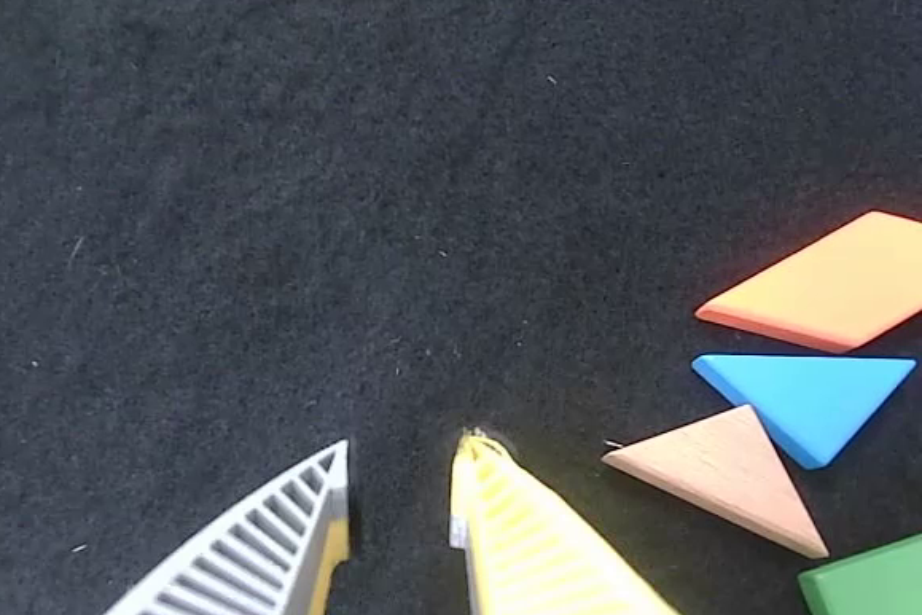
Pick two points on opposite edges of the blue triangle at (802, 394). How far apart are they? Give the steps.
Actual span ≈ 2.4 cm
Endpoints: (802, 465), (803, 356)
Apparent span = sqrt((803 - 802)^2 + (465 - 356)^2) = 109 px
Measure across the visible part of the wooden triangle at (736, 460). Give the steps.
Actual span ≈ 2.2 cm
Endpoints: (712, 512), (756, 418)
Apparent span = sqrt((756 - 712)^2 + (512 - 418)^2) = 104 px
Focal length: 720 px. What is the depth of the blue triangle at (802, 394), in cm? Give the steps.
Distance from the camera = focal length * actual span / apparent span = 720 * 2.4 / 109 = 15.9 cm
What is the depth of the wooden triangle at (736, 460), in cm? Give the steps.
Distance from the camera = focal length * actual span / apparent span = 720 * 2.2 / 104 = 15.2 cm
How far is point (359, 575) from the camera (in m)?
0.15
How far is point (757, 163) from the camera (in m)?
0.18
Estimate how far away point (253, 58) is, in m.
0.19
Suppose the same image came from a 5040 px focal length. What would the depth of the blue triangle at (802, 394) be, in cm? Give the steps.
Distance from the camera = focal length * actual span / apparent span = 5040 * 2.4 / 109 = 111.0 cm
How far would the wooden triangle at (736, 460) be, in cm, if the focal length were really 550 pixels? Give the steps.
Distance from the camera = focal length * actual span / apparent span = 550 * 2.2 / 104 = 11.6 cm
